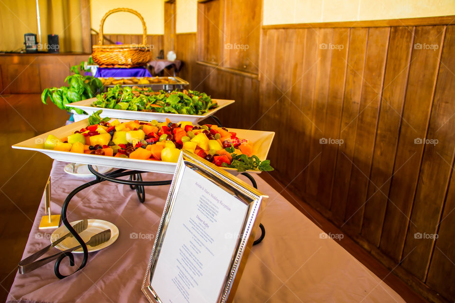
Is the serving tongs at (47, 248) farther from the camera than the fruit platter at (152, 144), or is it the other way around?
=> the fruit platter
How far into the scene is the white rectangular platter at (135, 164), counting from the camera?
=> 89.6 cm
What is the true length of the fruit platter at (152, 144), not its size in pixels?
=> 50.7 cm
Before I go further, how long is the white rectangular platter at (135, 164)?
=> 49.1 cm
